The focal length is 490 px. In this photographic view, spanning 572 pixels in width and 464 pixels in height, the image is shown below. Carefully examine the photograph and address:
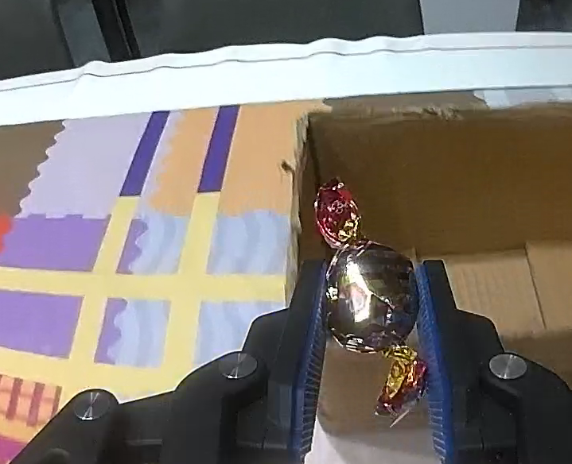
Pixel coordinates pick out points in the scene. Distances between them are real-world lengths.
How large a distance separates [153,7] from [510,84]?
2285 millimetres

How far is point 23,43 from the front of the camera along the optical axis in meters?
0.739

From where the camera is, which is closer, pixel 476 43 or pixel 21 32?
pixel 476 43

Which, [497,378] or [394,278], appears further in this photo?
[394,278]

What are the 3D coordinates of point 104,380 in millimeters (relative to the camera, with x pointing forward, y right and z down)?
(357, -145, 120)

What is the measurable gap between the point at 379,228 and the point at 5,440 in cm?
35.2

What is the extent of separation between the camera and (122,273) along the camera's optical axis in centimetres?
41.9

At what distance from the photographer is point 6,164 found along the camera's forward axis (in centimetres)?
55.2

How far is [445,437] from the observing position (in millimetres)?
69

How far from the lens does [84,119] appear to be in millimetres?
583

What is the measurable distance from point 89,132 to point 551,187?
1.670 ft

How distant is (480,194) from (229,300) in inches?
8.19

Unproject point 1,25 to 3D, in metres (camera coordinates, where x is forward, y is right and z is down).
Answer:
(0.727, -0.536, -0.339)

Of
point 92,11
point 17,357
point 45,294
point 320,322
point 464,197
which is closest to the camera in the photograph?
point 320,322

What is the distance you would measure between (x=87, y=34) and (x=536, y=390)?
1847 millimetres

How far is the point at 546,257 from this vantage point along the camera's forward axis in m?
0.345

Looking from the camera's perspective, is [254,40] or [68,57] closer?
[254,40]

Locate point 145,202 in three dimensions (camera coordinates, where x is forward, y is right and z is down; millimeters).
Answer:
(471, -139, -26)

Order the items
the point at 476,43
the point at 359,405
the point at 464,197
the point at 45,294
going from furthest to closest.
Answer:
1. the point at 476,43
2. the point at 45,294
3. the point at 464,197
4. the point at 359,405

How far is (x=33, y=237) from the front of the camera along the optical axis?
18.26 inches

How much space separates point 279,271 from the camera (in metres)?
0.399

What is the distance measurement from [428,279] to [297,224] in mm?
126

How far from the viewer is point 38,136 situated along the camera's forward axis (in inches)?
22.70
